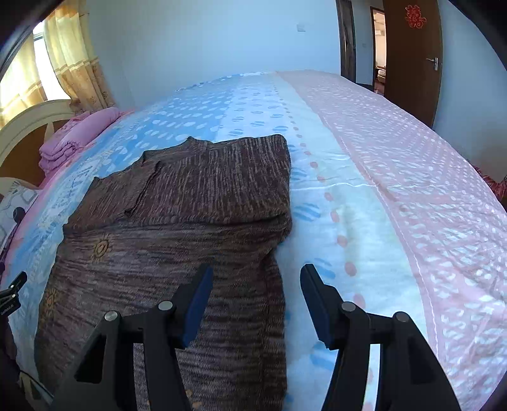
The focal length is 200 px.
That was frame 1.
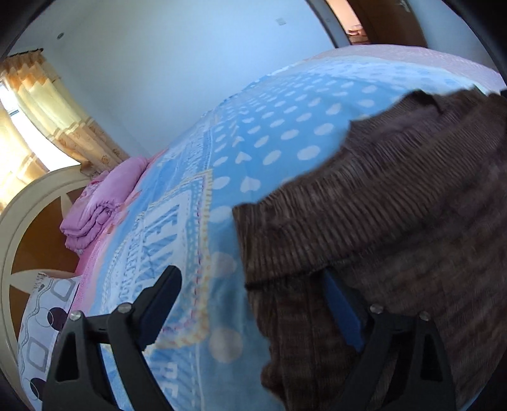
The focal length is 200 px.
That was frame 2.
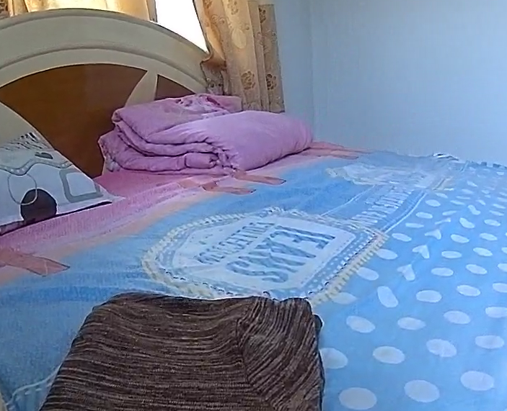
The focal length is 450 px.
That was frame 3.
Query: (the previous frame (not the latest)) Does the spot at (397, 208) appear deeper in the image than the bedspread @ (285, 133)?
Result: No.
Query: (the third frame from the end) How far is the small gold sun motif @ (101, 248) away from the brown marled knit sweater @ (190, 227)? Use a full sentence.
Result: Measured point to point, the small gold sun motif @ (101, 248) and the brown marled knit sweater @ (190, 227) are 15.1 centimeters apart.
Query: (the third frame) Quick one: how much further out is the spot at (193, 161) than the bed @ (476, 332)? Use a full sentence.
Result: The difference in camera distance, the spot at (193, 161) minus the bed @ (476, 332), is 79.0 centimeters.
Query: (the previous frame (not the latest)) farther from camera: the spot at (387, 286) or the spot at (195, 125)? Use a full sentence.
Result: Depth comparison of the spot at (387, 286) and the spot at (195, 125): the farther is the spot at (195, 125).
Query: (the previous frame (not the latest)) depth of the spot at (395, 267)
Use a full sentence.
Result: Relative to the camera, the spot at (395, 267) sits at a depth of 9.0 centimeters.
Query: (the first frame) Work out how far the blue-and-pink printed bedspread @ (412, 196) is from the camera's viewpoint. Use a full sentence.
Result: The z-distance from the camera to the blue-and-pink printed bedspread @ (412, 196) is 19.6 centimeters.
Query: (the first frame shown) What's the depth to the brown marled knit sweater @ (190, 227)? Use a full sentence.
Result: The camera's distance to the brown marled knit sweater @ (190, 227) comes out to 21.2 centimeters.
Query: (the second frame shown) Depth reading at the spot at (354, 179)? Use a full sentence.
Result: The z-distance from the camera to the spot at (354, 179) is 15.1 centimeters.
